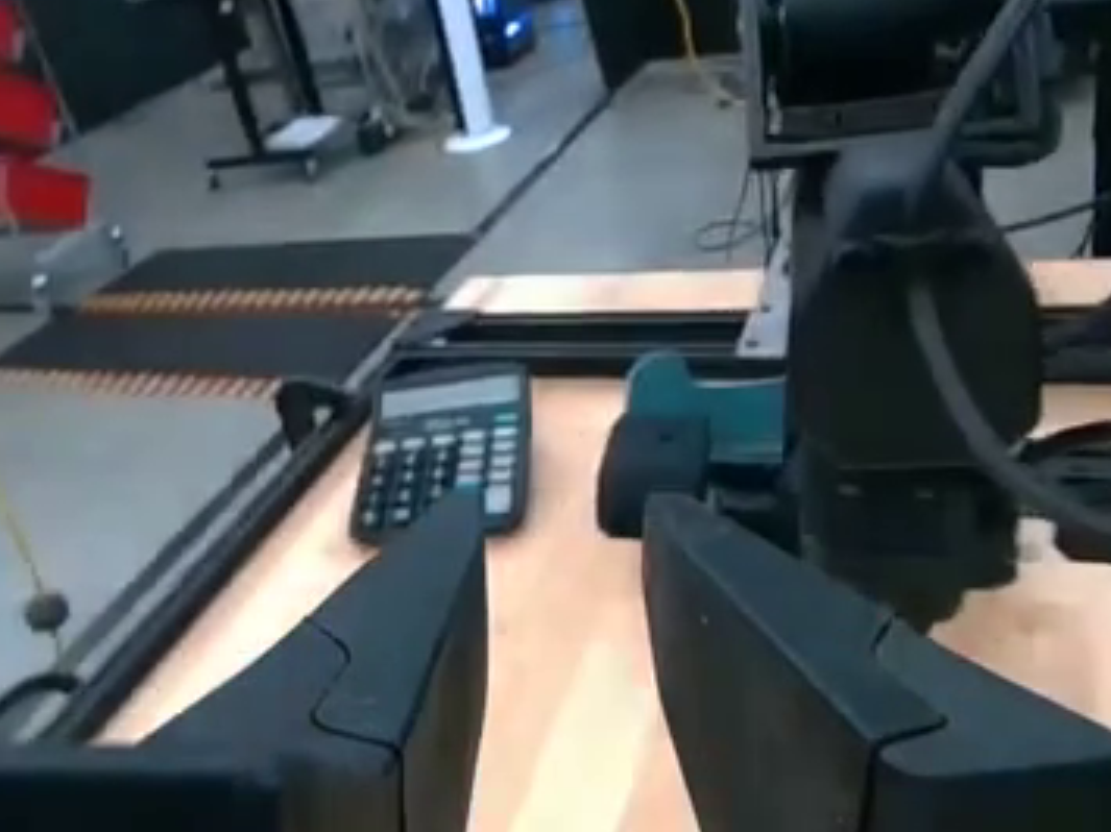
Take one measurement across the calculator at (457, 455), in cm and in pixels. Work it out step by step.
True span: about 11.8 cm
Opposite edges: (367, 455), (530, 455)
Span in the image = 530 - 367 = 163 px
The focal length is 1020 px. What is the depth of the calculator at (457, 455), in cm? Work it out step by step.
Depth = focal length * true span / span in the image = 1020 * 11.8 / 163 = 73.8 cm
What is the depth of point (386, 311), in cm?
320.8
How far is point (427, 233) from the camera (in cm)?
374.3
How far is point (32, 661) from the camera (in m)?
2.06
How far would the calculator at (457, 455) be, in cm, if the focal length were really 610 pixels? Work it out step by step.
Depth = focal length * true span / span in the image = 610 * 11.8 / 163 = 44.2 cm
